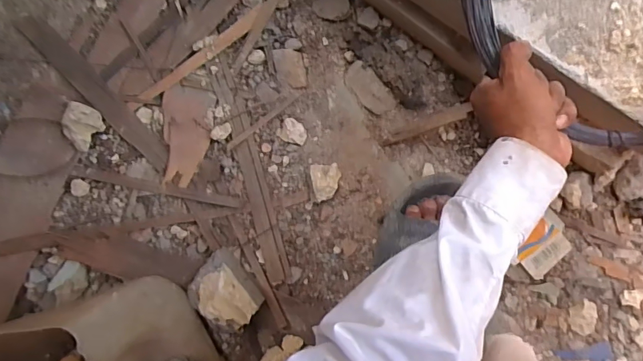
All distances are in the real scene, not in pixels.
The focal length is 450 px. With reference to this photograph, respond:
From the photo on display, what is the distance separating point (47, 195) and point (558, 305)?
703 millimetres

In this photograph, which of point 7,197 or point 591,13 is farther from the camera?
point 7,197

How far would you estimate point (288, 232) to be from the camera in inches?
23.54

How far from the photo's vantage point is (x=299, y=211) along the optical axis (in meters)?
0.596

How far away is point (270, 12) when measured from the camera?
575 millimetres

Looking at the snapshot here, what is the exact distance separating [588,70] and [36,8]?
0.643 metres

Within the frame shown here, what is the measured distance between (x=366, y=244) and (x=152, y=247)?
286 mm

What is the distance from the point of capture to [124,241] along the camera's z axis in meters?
0.597

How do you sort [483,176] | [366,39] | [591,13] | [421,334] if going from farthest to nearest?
1. [366,39]
2. [591,13]
3. [483,176]
4. [421,334]

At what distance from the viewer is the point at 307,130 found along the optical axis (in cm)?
60.0

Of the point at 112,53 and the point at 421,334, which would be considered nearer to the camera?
the point at 421,334

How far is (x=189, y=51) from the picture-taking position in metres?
0.599

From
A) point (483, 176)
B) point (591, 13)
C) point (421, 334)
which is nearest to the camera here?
point (421, 334)

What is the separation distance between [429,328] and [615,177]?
14.65 inches

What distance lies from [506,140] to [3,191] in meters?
0.632

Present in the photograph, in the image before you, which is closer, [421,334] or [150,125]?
[421,334]

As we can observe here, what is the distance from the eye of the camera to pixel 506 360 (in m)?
0.359

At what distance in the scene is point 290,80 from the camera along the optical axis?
0.588 meters

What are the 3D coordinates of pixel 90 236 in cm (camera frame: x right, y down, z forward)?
(-31.3, 7.6, 61.3)

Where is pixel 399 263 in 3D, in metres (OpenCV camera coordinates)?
(0.063, 0.067, 0.367)

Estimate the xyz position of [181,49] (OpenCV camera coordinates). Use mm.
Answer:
(-185, -172, 597)

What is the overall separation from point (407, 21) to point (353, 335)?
374 mm

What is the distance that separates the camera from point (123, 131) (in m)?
0.604
